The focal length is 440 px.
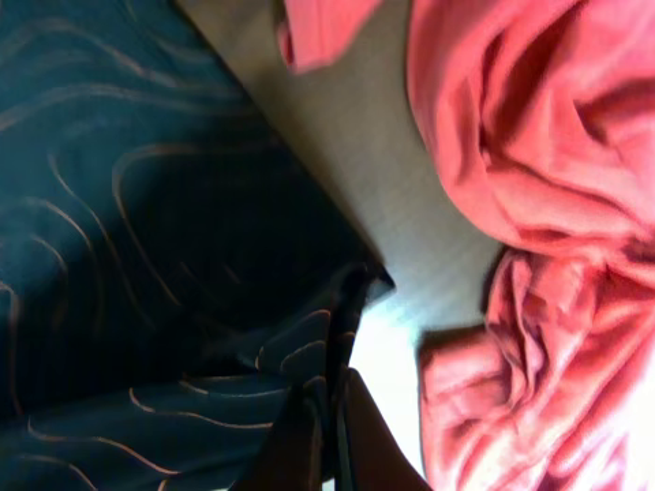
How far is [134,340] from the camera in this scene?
212mm

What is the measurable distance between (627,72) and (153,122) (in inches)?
8.56

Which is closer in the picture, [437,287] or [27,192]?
[27,192]

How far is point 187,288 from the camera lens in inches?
8.19

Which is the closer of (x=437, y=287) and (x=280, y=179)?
(x=280, y=179)

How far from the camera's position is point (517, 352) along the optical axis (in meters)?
0.230

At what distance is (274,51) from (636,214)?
176mm

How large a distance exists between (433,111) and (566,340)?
0.446 ft

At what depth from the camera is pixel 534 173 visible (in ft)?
0.632

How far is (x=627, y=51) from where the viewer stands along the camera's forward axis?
20.2cm

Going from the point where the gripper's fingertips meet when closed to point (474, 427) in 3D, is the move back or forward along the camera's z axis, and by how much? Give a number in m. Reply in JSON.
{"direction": "back", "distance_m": 0.021}

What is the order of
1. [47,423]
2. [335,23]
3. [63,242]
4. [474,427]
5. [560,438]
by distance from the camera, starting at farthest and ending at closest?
1. [560,438]
2. [47,423]
3. [63,242]
4. [335,23]
5. [474,427]

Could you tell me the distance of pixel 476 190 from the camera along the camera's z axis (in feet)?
0.616

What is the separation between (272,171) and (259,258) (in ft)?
0.136

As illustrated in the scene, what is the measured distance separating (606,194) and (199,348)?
7.86 inches

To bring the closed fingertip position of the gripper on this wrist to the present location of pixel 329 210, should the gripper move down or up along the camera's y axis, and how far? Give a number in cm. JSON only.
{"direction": "up", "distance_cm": 5.1}

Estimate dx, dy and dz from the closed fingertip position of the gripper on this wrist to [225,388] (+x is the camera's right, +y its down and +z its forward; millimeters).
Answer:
(-49, 36, 122)

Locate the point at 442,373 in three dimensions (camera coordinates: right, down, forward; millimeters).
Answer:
(62, 68, 237)

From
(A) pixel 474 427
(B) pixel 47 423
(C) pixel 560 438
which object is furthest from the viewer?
(C) pixel 560 438

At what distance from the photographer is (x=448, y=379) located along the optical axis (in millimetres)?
238

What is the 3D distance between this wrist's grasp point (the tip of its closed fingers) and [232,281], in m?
0.125

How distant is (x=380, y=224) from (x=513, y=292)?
79mm

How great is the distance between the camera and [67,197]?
0.186 m

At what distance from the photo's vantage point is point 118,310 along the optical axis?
207 mm

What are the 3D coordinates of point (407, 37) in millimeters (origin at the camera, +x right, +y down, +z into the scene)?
(35, -92, 194)

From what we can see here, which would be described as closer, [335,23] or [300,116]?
[335,23]

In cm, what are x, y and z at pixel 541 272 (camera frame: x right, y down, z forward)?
(10.1, 1.2, 20.8)
